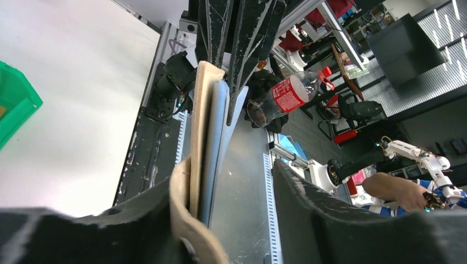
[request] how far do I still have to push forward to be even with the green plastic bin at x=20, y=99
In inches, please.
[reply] 8.3 in
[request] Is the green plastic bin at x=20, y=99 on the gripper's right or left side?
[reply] left
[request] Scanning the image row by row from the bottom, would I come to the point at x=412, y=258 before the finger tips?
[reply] yes
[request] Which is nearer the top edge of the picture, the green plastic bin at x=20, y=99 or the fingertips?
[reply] the green plastic bin at x=20, y=99
